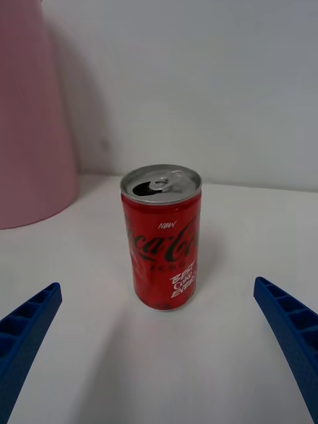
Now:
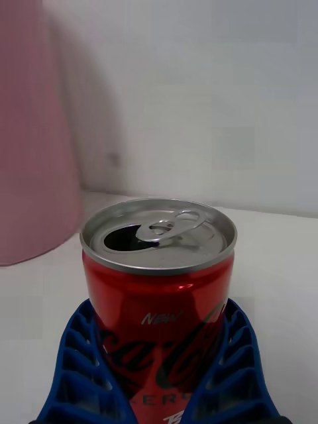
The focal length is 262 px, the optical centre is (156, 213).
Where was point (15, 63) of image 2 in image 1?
[25, 63]
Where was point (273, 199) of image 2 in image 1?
[237, 174]
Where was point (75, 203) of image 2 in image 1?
[71, 177]
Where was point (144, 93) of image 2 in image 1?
[127, 86]
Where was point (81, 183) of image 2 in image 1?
[76, 165]
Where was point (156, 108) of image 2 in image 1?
[137, 99]
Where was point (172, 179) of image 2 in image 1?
[153, 159]
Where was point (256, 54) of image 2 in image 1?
[213, 54]
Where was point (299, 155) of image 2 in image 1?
[254, 135]
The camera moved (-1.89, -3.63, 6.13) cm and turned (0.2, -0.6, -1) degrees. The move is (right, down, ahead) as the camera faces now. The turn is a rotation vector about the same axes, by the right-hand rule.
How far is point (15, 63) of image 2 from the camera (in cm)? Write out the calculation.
Match in image 1: (25, 63)
Lens distortion: too large to triangulate
Depth ≈ 18.0 cm
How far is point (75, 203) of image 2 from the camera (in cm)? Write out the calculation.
Match in image 1: (71, 177)
Lens distortion: small
With the camera's turn undone = (71, 177) rotated by (-0.2, 0.6, 1) degrees = (75, 177)
Shift in y = 177 − 203 = -26 px
Pixels from centre = 177 − 213 = -36 px
Depth = (focal length × move down − pixels from centre × move ahead) ÷ shift = (262 × (-3.63) − (-36) × 6.13) ÷ (-26) = (-951.06 − (-220.68)) ÷ (-26) = -730.38 ÷ (-26) = 28.1 cm
